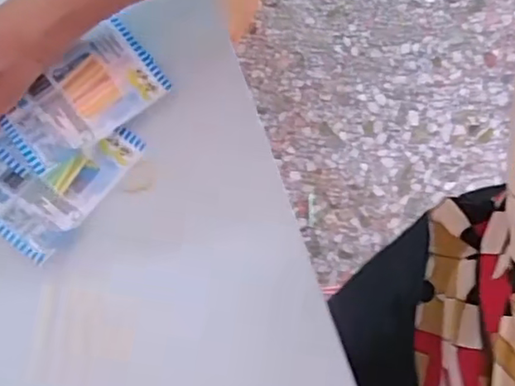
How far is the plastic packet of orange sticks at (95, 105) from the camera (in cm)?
37.9
